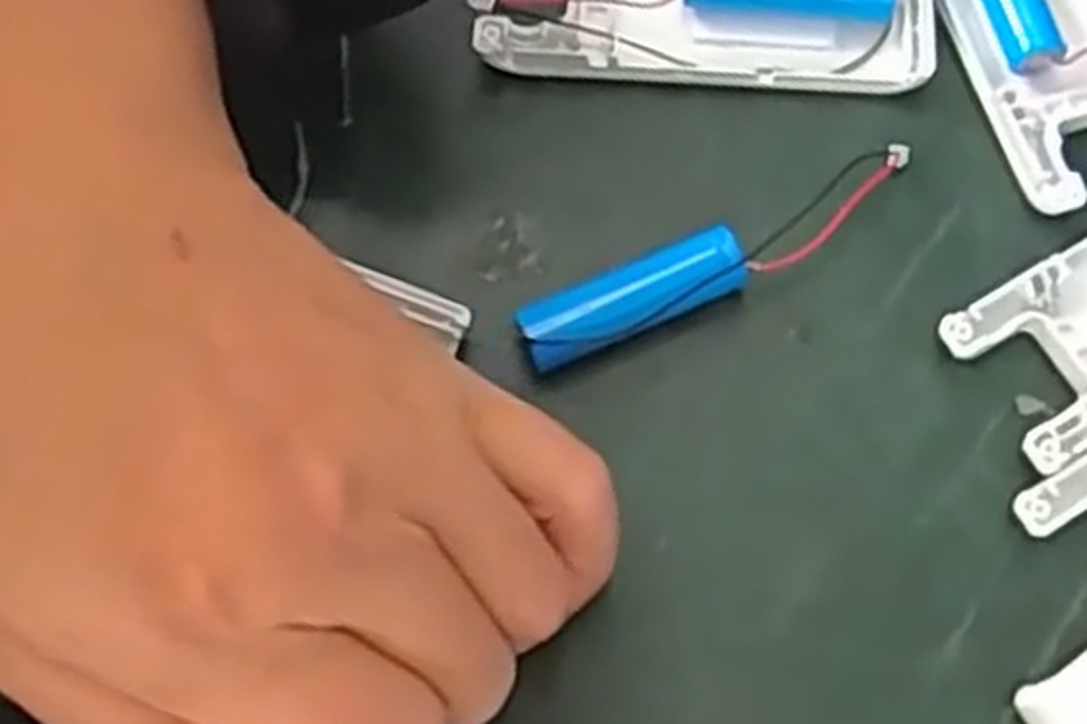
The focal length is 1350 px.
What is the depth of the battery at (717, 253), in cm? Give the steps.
Opposite edges: (517, 339), (906, 168)
Physical size ≈ 9.3 cm
Size in pixels = √((906 − 517)² + (339 − 168)²) = 425 px
Depth = focal length × physical size / size in pixels = 1350 × 9.3 / 425 = 29.5 cm
